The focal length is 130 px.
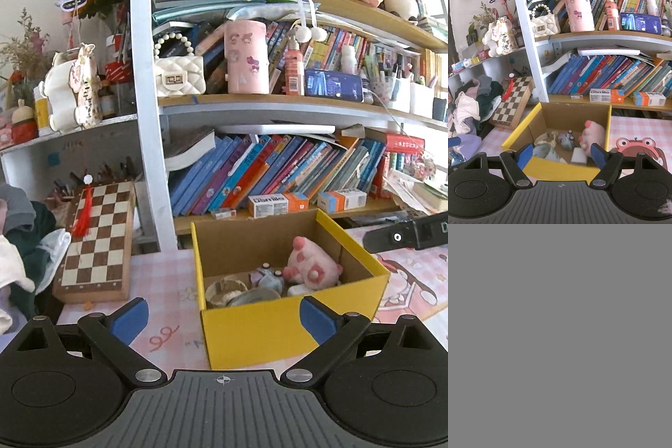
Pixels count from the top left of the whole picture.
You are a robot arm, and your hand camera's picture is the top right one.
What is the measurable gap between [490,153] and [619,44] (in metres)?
0.761

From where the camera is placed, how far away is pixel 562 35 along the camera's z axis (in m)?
0.404

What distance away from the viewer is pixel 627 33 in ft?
1.085

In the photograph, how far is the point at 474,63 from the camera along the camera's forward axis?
69.2 cm

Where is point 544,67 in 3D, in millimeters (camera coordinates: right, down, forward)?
(-66, -192, 528)

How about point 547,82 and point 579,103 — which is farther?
point 547,82

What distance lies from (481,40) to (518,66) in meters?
0.452

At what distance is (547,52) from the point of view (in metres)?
0.611

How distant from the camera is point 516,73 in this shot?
2.433 feet

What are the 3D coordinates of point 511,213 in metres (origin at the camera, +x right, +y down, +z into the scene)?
(-0.017, 0.036, 0.033)

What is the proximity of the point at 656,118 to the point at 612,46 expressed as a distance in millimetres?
424

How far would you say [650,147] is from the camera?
0.324 m

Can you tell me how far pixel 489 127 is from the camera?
1.775 ft

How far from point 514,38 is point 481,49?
299 mm

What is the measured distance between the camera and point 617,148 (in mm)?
358

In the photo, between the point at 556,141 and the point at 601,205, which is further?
the point at 556,141

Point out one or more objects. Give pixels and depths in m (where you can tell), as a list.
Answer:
- small grey-purple toy (568, 139): 0.373 m
- pink plush pig (592, 136): 0.323 m
- white block (579, 156): 0.334 m
- tape roll (543, 152): 0.365 m
- beige watch (548, 138)
- frog-print mat (643, 150)
